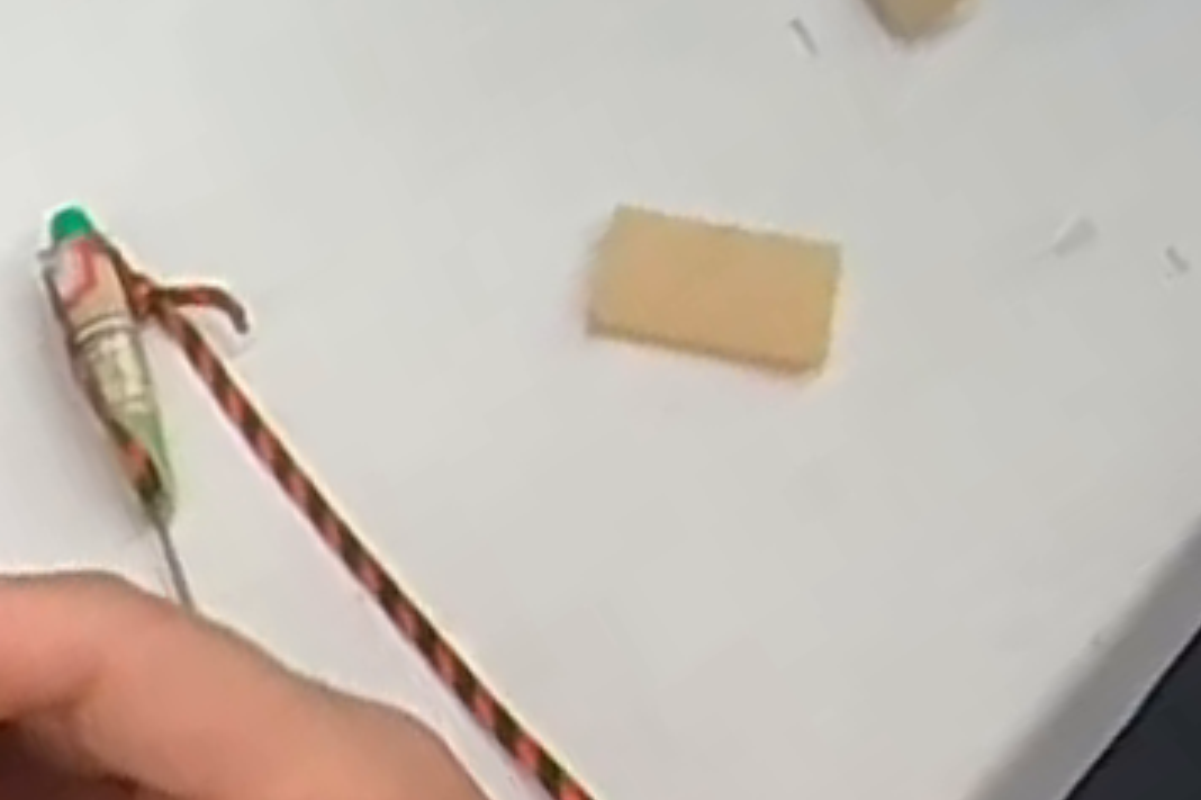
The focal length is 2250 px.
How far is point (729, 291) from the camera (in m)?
0.438
